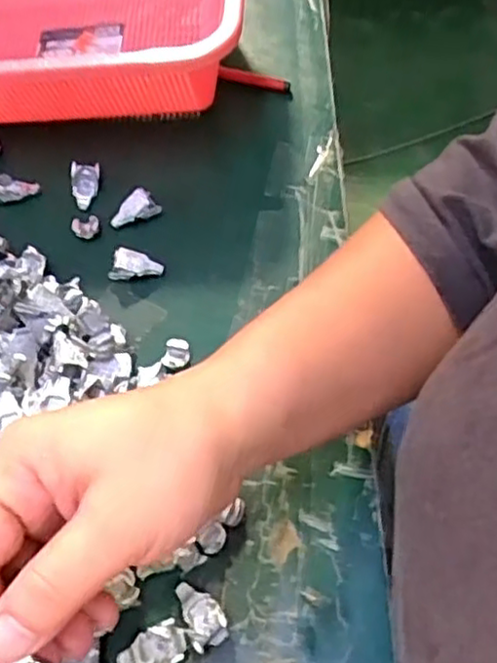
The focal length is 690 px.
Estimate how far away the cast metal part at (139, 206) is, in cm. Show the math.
Edge pixels: (112, 227), (151, 195)
Actual span ≈ 3.3 cm
Span in pixels = √((151 - 112)² + (227 - 195)²) = 50 px
Distance = focal length × actual span / span in pixels = 690 × 3.3 / 50 = 45.5 cm
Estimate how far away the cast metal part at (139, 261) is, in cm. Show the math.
Edge pixels: (109, 271), (164, 271)
Actual span ≈ 3.4 cm
Span in pixels = 164 - 109 = 55 px
Distance = focal length × actual span / span in pixels = 690 × 3.4 / 55 = 42.7 cm
